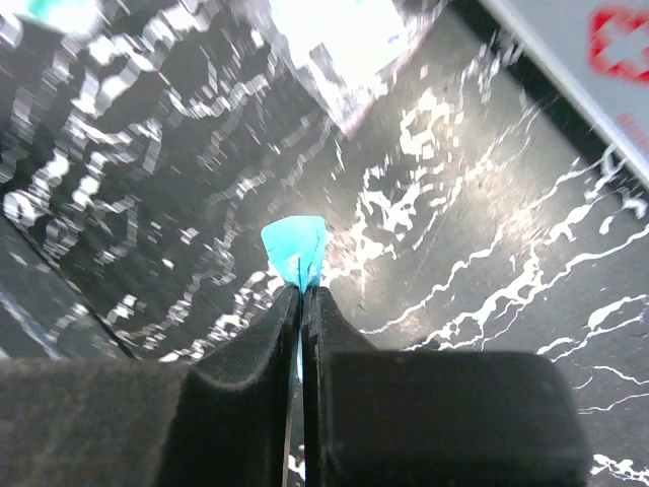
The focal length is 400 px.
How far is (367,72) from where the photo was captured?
10.77 inches

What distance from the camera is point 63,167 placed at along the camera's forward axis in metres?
0.35

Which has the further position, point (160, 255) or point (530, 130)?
point (160, 255)

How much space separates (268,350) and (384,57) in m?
0.24

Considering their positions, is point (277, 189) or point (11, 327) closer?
point (277, 189)

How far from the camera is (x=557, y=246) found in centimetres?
27.7

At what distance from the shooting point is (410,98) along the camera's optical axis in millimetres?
276

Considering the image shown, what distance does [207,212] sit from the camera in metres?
0.33

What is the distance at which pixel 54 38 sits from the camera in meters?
0.32

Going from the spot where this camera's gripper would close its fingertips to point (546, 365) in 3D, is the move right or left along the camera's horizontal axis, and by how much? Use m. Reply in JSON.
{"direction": "right", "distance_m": 0.027}

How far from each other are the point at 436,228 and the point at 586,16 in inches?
6.00

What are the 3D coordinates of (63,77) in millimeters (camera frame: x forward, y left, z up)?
(329, 218, 141)

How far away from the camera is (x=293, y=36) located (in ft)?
0.90

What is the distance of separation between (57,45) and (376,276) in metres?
0.32

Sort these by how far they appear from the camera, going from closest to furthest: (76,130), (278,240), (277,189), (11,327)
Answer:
1. (278,240)
2. (277,189)
3. (76,130)
4. (11,327)

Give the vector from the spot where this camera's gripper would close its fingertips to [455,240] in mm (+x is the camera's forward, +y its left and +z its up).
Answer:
(142, -104, 21)

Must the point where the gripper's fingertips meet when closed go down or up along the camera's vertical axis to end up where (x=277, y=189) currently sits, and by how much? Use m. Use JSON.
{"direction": "up", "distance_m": 0.062}

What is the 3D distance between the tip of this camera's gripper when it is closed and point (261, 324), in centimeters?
5.0

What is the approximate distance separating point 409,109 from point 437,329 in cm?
16.6

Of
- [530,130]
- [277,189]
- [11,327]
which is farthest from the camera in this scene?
[11,327]

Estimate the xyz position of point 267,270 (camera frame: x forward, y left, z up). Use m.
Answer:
(0.329, 0.048, -0.019)

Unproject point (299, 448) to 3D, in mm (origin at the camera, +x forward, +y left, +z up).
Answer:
(363, 23, -184)

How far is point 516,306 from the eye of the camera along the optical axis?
29.3cm

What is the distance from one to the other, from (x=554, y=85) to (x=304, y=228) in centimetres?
21.6

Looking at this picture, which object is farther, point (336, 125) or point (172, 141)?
point (172, 141)

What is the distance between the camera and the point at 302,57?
0.914 ft

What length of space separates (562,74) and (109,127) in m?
0.33
